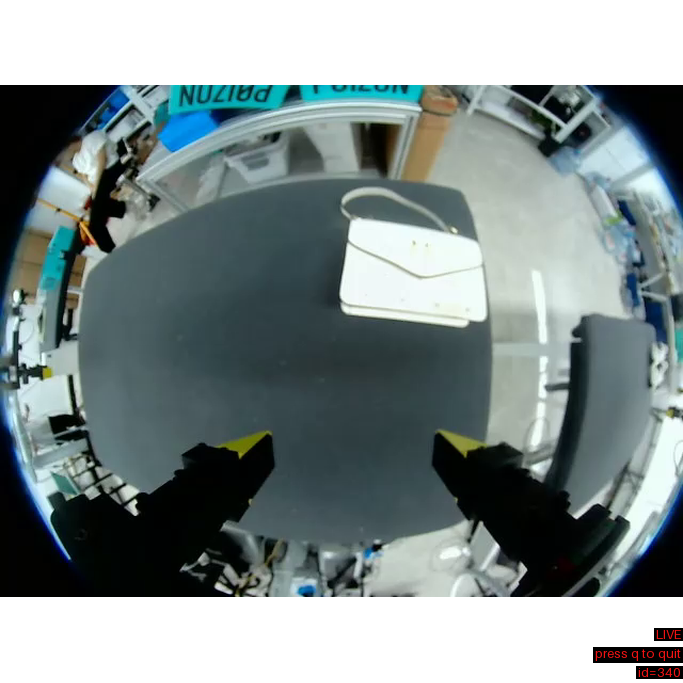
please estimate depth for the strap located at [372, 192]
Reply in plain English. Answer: 32.4 cm or so.
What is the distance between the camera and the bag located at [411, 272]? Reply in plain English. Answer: 26.4 cm from the camera.
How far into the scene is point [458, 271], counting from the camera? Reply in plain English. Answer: I'd say 26.9 cm.
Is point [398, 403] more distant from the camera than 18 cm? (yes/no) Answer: Yes
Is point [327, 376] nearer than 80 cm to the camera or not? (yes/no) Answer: Yes
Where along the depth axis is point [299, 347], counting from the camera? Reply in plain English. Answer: It's roughly 32.9 cm from the lens.
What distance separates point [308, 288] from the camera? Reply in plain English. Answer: 32.8 cm.
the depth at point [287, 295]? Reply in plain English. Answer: That's 32.8 cm.
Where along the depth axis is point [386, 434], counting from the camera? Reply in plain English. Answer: I'd estimate 32.9 cm.
